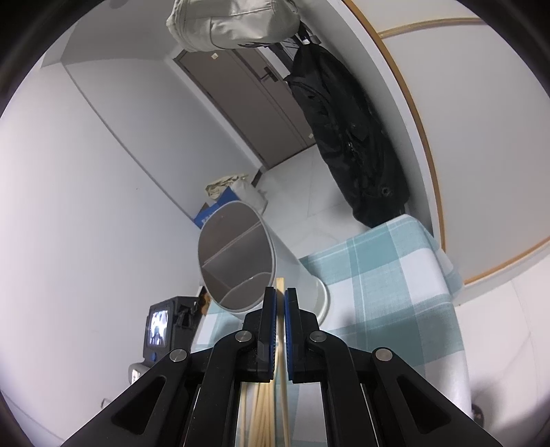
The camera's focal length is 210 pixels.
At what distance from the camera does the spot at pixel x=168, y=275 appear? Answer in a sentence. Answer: In this image, the depth of the spot at pixel x=168, y=275 is roughly 115 centimetres.
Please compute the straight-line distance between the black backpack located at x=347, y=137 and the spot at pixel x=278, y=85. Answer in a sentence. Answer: The Euclidean distance from the black backpack located at x=347, y=137 to the spot at pixel x=278, y=85 measures 212 centimetres.
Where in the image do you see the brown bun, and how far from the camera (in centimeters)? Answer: I can't tell, because I don't see any brown bun.
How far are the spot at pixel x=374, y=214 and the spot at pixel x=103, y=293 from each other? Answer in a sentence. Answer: The spot at pixel x=103, y=293 lies at a distance from the spot at pixel x=374, y=214 of about 121 centimetres.
